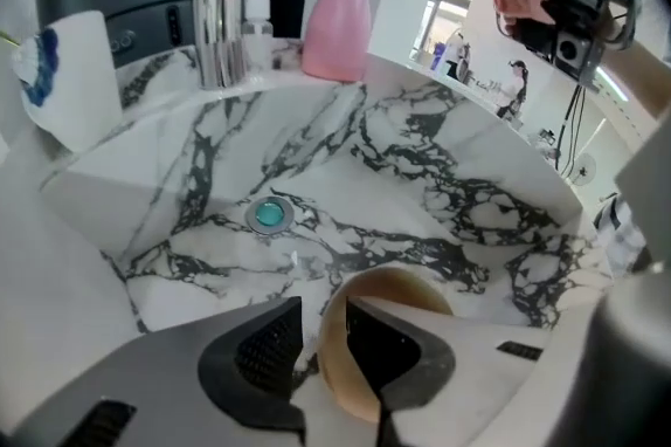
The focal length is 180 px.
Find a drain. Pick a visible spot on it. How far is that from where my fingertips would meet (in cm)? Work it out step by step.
Where the fingertips would meet: pixel (335, 294), depth: about 11.0 cm
Drain: pixel (271, 214), depth: about 21.8 cm
Forward = object depth - fingertip depth = 21.8 - 11.0 = 10.8 cm
Right of the fingertips: about -7.3 cm
Down from the fingertips: about -5.1 cm
Distance = sqrt(forward^2 + right^2 + down^2) = sqrt(10.8^2 + (-7.3)^2 + (-5.1)^2) = 14.0 cm
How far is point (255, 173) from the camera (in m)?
0.209
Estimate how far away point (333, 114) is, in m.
0.227
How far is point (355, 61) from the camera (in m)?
0.182
